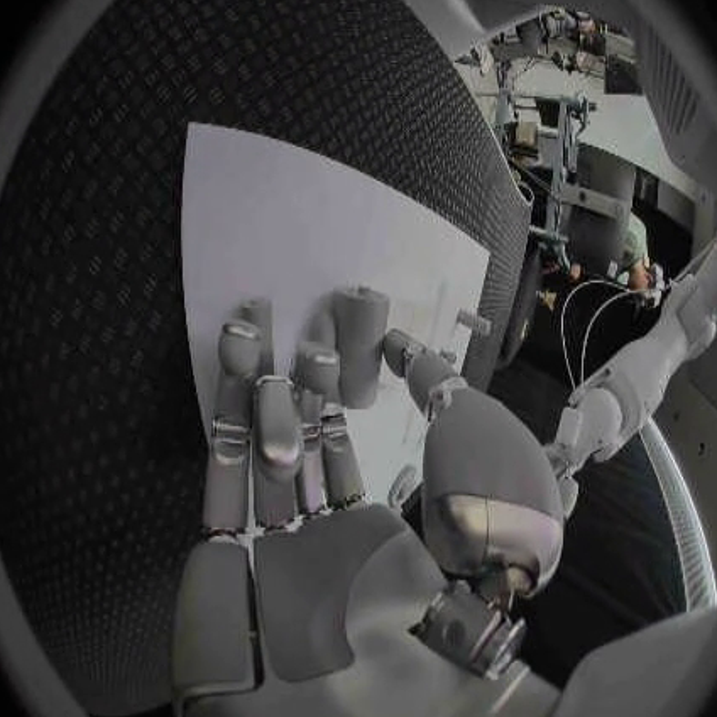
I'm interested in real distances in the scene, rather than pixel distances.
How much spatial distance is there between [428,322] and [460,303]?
3.24 inches

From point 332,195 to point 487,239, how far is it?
0.966ft

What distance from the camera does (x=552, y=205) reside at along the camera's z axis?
0.759 m

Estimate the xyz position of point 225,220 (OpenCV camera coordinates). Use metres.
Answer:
(-0.058, -0.049, 0.084)

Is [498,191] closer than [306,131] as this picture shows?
No

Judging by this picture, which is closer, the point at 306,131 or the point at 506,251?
the point at 306,131

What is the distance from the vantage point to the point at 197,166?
0.222 ft

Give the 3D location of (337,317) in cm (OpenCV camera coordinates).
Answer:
(-1.3, -2.0, 13.7)

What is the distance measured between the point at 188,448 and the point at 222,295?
0.072 m

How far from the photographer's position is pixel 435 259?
205mm

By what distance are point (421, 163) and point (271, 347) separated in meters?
0.163

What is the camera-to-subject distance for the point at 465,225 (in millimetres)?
239

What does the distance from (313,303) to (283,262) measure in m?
0.028

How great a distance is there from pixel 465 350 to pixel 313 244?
32.6 centimetres

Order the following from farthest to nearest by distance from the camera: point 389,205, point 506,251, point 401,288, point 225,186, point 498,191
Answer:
point 506,251 > point 498,191 > point 401,288 > point 389,205 > point 225,186

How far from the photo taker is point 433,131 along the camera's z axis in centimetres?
15.3

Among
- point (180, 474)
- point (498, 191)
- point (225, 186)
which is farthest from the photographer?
point (498, 191)

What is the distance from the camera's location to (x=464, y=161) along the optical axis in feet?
0.649

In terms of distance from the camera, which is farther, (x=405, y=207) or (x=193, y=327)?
(x=405, y=207)

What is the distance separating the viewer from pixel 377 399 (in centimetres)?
20.9

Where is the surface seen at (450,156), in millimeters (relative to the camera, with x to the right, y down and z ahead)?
(87, -159, 179)

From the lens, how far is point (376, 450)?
245 millimetres

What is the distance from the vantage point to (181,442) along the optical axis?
0.099 metres
